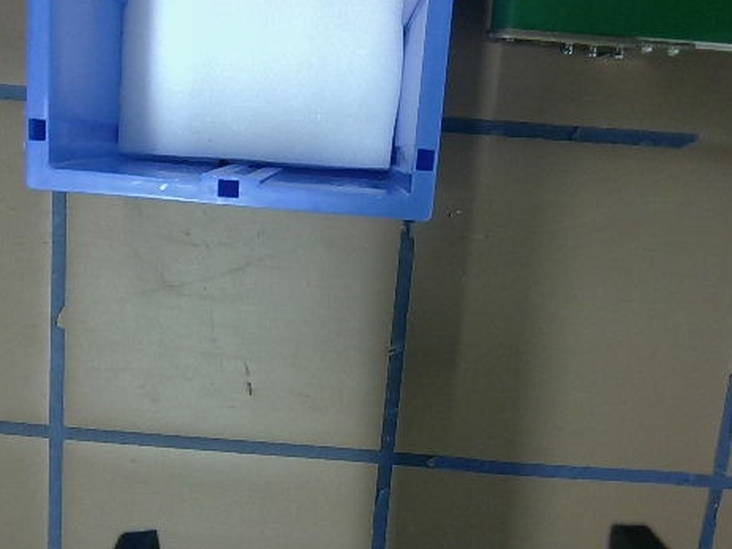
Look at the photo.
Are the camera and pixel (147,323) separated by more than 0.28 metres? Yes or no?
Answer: Yes
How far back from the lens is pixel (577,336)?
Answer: Around 0.520 metres
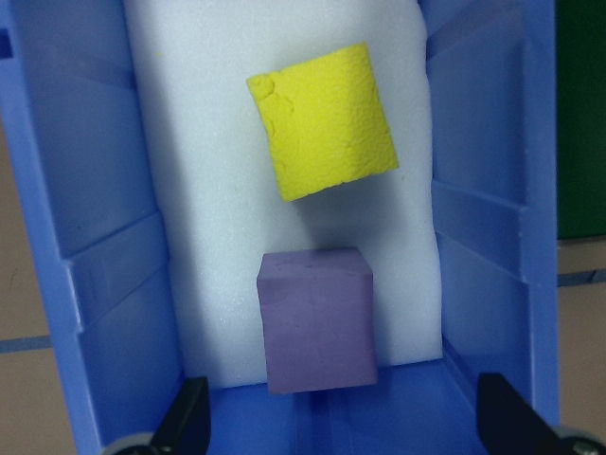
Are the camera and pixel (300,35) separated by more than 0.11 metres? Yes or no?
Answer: Yes
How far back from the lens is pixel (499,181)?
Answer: Around 0.190 metres
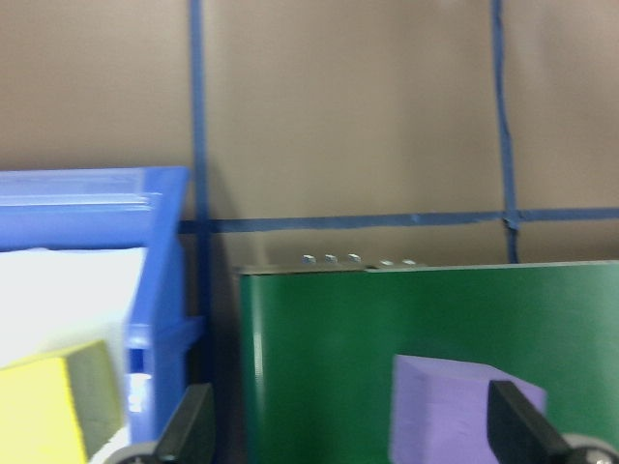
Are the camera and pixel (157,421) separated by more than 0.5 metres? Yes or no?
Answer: No
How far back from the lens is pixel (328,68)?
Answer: Around 0.348 metres
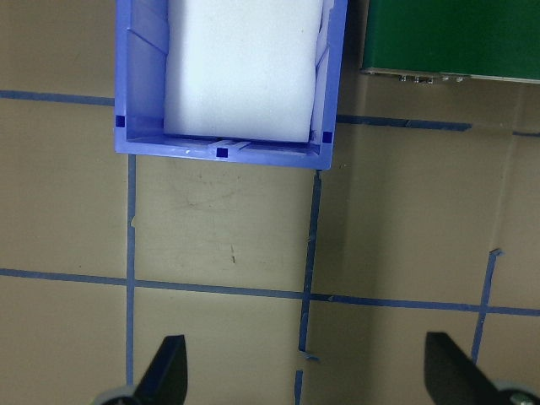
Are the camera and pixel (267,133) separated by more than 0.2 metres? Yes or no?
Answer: Yes
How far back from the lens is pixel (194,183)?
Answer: Around 0.506 metres
